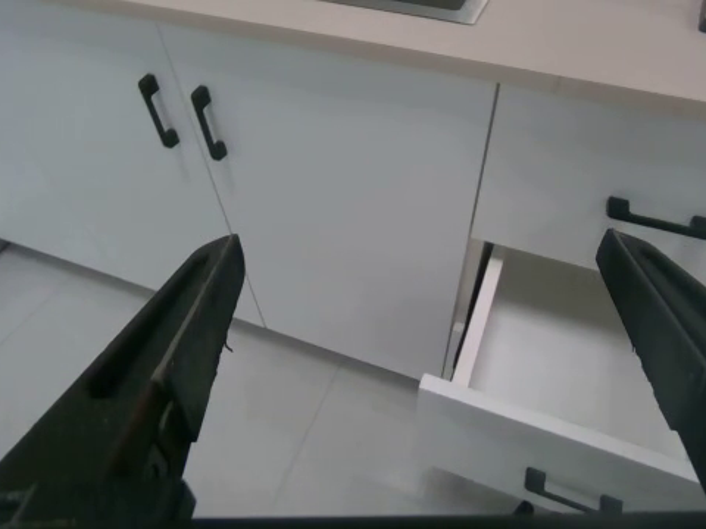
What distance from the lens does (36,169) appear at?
855mm

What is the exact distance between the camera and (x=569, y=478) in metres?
0.491

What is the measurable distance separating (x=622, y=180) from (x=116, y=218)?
31.04 inches

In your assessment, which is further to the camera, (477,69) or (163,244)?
(163,244)

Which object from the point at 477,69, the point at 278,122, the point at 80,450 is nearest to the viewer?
the point at 80,450

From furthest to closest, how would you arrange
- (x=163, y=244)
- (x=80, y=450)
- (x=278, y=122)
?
(x=163, y=244), (x=278, y=122), (x=80, y=450)

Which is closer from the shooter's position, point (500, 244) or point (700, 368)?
point (700, 368)

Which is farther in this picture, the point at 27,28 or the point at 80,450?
the point at 27,28

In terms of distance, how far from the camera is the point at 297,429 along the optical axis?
37.90 inches

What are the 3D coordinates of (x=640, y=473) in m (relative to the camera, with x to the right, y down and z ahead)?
(0.268, 0.196, 0.428)

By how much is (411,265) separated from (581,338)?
0.278m

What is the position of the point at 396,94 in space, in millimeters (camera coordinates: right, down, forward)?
(42, -165, 467)

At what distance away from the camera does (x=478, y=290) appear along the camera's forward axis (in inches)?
26.10

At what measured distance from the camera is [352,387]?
1010mm

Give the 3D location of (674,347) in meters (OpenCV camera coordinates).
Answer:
(0.064, 0.017, 0.091)

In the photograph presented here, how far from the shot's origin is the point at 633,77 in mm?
375

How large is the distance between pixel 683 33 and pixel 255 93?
17.14 inches

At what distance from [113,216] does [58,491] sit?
890mm

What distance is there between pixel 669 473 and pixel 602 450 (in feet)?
0.195

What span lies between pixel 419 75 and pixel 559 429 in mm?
355

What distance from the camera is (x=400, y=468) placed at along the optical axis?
0.910m

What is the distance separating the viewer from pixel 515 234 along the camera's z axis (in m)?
0.542

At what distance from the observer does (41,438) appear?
0.242ft
